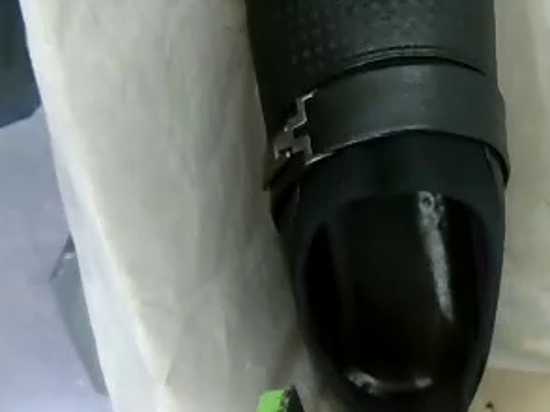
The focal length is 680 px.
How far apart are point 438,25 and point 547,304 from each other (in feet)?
0.461

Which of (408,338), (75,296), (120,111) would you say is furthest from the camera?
(75,296)

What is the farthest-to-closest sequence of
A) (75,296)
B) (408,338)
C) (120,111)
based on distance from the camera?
(75,296), (408,338), (120,111)

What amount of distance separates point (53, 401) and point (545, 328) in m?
1.455

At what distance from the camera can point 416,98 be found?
0.187 metres

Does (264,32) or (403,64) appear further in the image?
(264,32)

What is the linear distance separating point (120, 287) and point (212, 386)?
0.178ft

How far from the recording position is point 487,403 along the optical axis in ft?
0.873

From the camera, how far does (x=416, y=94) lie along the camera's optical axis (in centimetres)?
18.7

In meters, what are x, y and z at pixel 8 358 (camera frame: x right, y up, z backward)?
(-0.627, -0.348, -1.477)

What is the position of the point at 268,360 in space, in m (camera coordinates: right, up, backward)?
(-0.003, -0.057, -0.248)

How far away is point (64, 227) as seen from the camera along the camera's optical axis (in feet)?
4.402

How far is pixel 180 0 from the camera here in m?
0.210

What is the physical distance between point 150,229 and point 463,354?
4.19 inches

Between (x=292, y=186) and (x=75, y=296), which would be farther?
(x=75, y=296)

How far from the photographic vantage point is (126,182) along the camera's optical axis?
18.9 centimetres

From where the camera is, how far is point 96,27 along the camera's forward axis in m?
0.177

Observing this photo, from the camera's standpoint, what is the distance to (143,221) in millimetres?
194

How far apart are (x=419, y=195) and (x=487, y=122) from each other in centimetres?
3.0

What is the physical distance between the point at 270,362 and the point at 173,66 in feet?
0.371

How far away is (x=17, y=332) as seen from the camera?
144.6cm

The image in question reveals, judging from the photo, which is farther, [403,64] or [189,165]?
[189,165]

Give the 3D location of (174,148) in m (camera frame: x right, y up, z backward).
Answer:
(-0.031, 0.017, -0.207)
